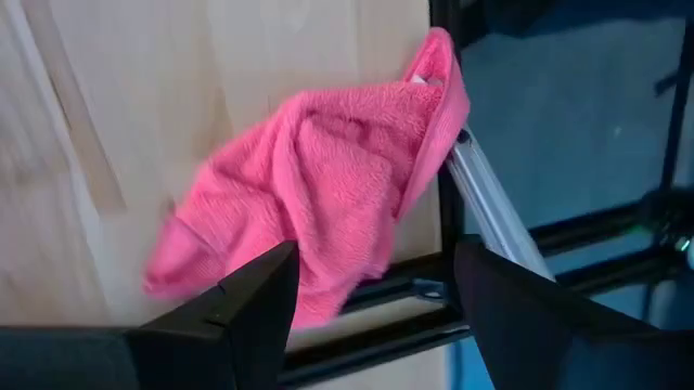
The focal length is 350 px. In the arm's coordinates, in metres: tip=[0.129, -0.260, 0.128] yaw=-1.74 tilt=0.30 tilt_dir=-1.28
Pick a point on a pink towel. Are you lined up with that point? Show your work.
Pink towel: pixel (317, 180)
Spot straight below the gripper: (317, 190)
Gap right in the picture ≈ 0.000 m
Gap up in the picture ≈ 0.006 m
Picture right, in the arm's axes = (cos(yaw), sin(yaw)) = (cos(-1.74), sin(-1.74)) = (-0.168, -0.986)
Picture up, in the arm's axes = (-sin(yaw), cos(yaw)) = (0.986, -0.168)
Move = gap right × picture right + gap up × picture up = 0.000 × (-0.168, -0.986) + 0.006 × (0.986, -0.168) = (0.006, -0.001) m
Target = tip + move = (0.129, -0.260) + (0.006, -0.001) = (0.135, -0.261) m
Distance to move = √(0.006² + (-0.001)²) = 0.006 m
Lined up (within 0.02 m)? 0.006 < 0.02, so yes
